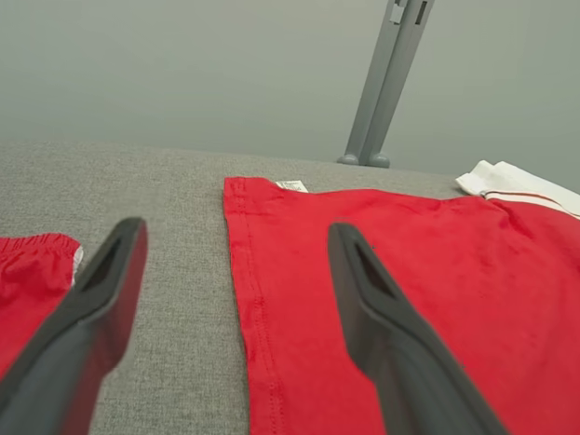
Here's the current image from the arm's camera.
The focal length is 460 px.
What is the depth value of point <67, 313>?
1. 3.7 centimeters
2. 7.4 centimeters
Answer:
2
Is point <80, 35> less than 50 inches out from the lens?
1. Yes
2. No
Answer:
1
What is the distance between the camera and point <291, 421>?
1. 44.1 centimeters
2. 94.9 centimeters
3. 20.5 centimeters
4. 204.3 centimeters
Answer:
3
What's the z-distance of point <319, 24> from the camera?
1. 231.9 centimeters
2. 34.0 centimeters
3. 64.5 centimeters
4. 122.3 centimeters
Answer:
3
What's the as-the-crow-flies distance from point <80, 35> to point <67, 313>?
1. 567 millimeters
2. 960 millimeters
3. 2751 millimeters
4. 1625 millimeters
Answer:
1
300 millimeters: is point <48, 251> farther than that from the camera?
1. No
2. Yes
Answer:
1
